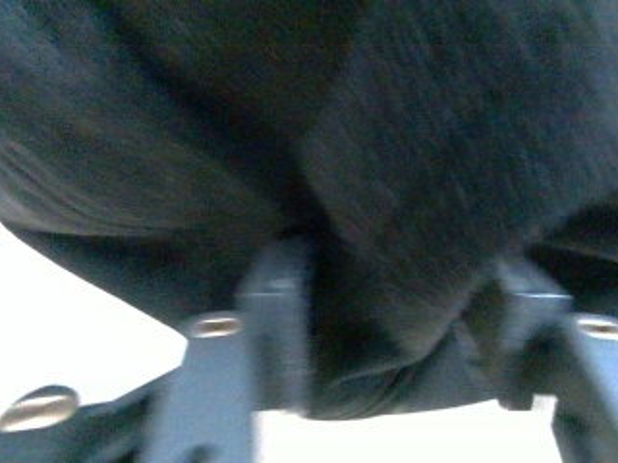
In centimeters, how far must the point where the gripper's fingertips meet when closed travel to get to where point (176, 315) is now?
6.1

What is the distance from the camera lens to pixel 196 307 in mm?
122

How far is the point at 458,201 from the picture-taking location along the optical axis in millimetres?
65

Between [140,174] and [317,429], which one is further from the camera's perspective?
[317,429]

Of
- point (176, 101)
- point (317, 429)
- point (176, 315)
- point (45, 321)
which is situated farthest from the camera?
point (45, 321)

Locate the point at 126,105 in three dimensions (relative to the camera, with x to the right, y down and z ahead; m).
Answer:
(-0.032, -0.023, 0.078)

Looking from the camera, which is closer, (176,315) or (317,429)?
(176,315)

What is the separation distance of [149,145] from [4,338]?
0.240 meters

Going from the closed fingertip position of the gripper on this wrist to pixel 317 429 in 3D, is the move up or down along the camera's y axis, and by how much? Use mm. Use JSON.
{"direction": "down", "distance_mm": 101}

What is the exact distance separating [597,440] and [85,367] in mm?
258

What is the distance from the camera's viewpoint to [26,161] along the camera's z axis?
8.8 cm

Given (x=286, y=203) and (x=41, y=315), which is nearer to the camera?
(x=286, y=203)

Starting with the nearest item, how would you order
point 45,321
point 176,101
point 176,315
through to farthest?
point 176,101, point 176,315, point 45,321

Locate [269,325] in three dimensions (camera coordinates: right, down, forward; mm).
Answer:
(-7, 16, 75)

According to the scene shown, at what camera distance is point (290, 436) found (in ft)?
0.737

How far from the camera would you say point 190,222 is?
97 mm

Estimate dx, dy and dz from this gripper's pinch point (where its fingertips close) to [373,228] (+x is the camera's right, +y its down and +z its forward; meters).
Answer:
(-0.007, -0.008, -0.034)

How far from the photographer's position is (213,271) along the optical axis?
11.3 cm

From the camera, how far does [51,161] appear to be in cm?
8.7

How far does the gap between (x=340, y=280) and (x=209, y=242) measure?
33 mm

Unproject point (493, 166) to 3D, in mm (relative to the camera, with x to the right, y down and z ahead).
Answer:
(27, -10, 59)

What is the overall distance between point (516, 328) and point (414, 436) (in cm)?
18.5

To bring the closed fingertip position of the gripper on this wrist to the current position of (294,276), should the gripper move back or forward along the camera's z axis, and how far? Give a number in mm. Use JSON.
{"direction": "back", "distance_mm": 32}

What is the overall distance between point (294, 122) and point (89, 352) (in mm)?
234

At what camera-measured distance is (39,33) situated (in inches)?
2.85

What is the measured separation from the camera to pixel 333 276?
0.311 ft
